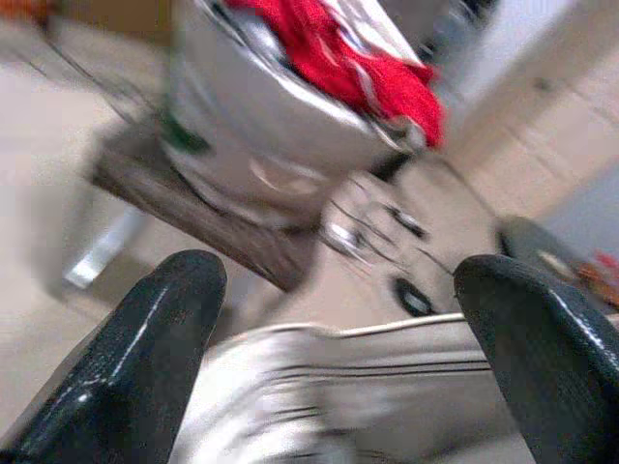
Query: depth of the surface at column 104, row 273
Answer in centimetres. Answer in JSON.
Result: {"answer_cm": 89.2}
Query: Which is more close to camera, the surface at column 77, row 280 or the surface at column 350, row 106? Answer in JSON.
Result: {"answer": "surface at column 350, row 106"}
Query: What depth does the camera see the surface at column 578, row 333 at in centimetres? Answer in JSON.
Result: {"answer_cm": 6.5}
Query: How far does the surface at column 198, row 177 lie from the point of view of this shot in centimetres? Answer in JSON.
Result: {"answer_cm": 60.2}
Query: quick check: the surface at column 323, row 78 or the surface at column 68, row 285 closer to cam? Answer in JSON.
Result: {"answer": "surface at column 323, row 78"}
